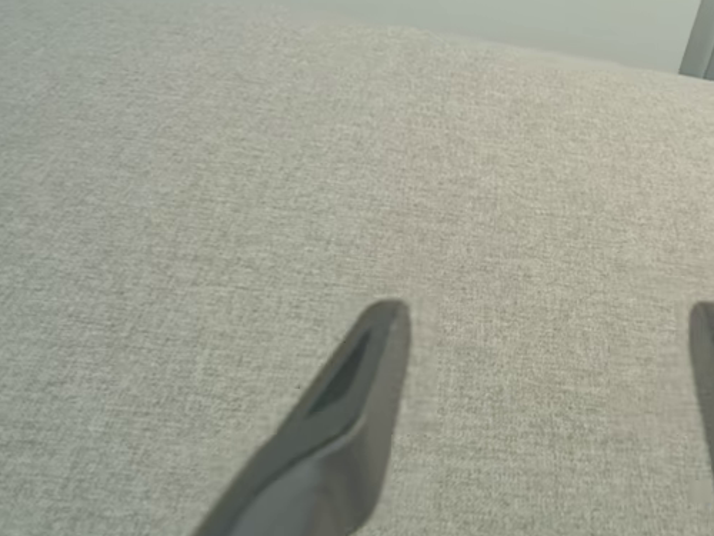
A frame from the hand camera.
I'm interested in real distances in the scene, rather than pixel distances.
how far is it the spot at (200, 39) to the spot at (577, 312)
A rough figure will do. Answer in a sentence.
Answer:
The direct distance between the spot at (200, 39) and the spot at (577, 312) works out to 27 centimeters.
how far is it the spot at (296, 86) to the spot at (306, 230)
A rough figure will do. Answer in a sentence.
Answer:
The direct distance between the spot at (296, 86) and the spot at (306, 230) works out to 12 centimeters.
how far is it the spot at (336, 456) to the spot at (189, 223)
A rough figure will do. Answer in a sentence.
Answer:
The direct distance between the spot at (336, 456) and the spot at (189, 223) works out to 20 centimeters.
Is the separation between the spot at (189, 223) and the camera under 60 centimeters? Answer yes or no.
Answer:
Yes.
Of the spot at (336, 456) and the spot at (577, 312), which sits deeper in the scene? Answer in a sentence.
Answer:
Between the spot at (577, 312) and the spot at (336, 456), the one that lies farther from the camera is the spot at (577, 312).
What's the camera's distance to the spot at (200, 39)? A rough figure will do. Answer in a sentence.
Answer:
Relative to the camera, the spot at (200, 39) sits at a depth of 40 centimeters.
